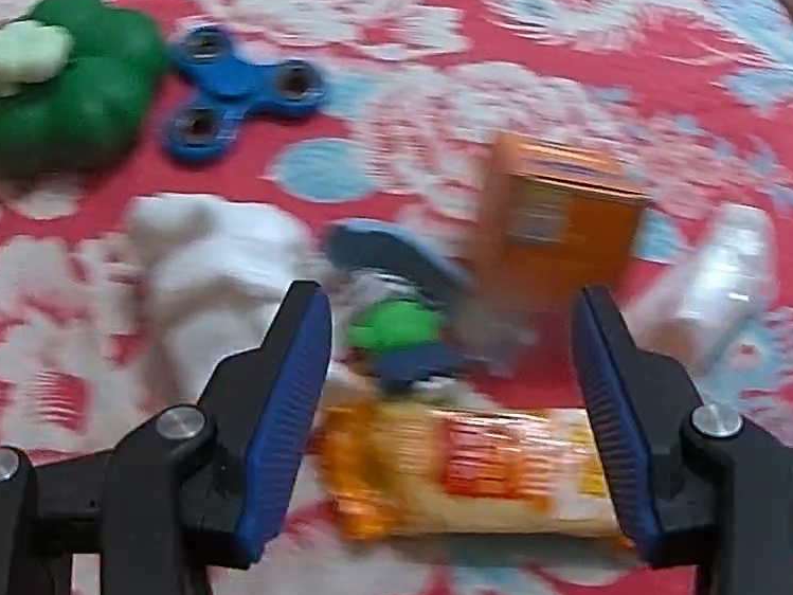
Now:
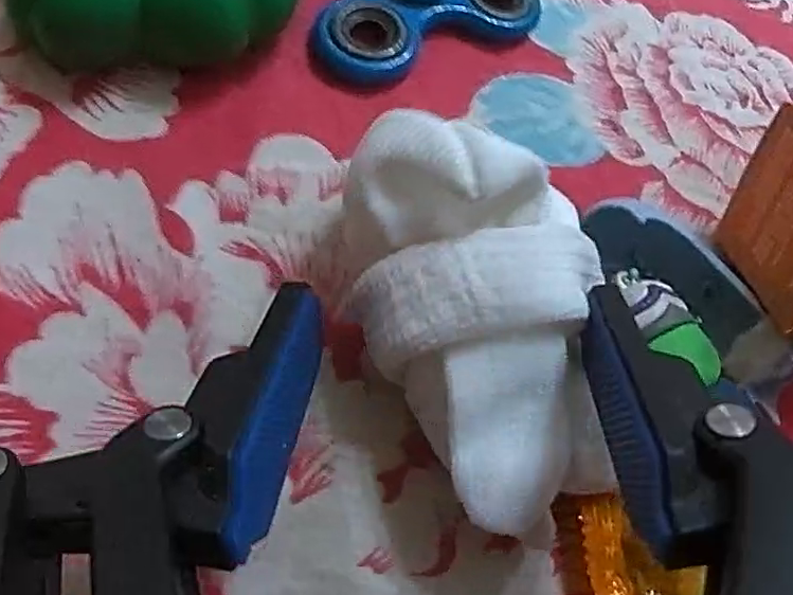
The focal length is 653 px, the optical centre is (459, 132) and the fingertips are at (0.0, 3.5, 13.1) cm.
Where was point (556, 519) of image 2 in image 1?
[318, 443]
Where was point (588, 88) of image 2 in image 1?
[368, 141]
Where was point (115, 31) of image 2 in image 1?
[33, 151]
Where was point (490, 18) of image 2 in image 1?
[287, 102]
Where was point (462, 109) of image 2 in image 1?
[263, 171]
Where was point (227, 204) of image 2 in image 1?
[109, 251]
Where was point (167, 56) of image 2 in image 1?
[68, 163]
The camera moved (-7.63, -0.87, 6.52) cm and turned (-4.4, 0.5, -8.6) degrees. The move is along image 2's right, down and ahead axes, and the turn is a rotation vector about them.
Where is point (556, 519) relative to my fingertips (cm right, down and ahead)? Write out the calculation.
Same point in image 1: (318, 443)
Lens distortion: too large to triangulate
Depth ≈ 11.8 cm
Right of the camera ≈ 2.0 cm
Down from the camera ≈ 8.1 cm
Offset = (right, down, depth) - fingertips = (2.0, 8.1, 11.8) - (0.0, 3.5, 13.1) = (2.0, 4.6, -1.3) cm
Is that point where the fingertips would close? no
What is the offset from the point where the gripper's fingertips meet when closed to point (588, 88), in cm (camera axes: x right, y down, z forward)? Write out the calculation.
Same point in image 1: (368, 141)
Lens distortion: small
Without the rotation = (368, 141) rotated by (4.4, -0.5, 8.6) degrees = (365, 77)
Disparity in x = 365 - 588 = -223 px
Pixels from centre = 365 - 459 = -94 px
Depth = (focal length · move right - pixels from centre · move ahead) / disparity = (653 · (-7.63) - (-94) · 6.52) / (-223) = (-4982.39 - (-612.88)) / (-223) = -4369.51 / (-223) = 19.6 cm
Right of the camera = (x - centre x) · depth / focal length = (588 - 459) · 19.6 / 653 = 3.9 cm
Down from the camera = (y - centre y) · depth / focal length = (88 - 132) · 19.6 / 653 = -1.3 cm
Offset = (right, down, depth) - fingertips = (3.9, -1.3, 19.6) - (0.0, 3.5, 13.1) = (3.9, -4.8, 6.5) cm
Is that point where the fingertips would close? no
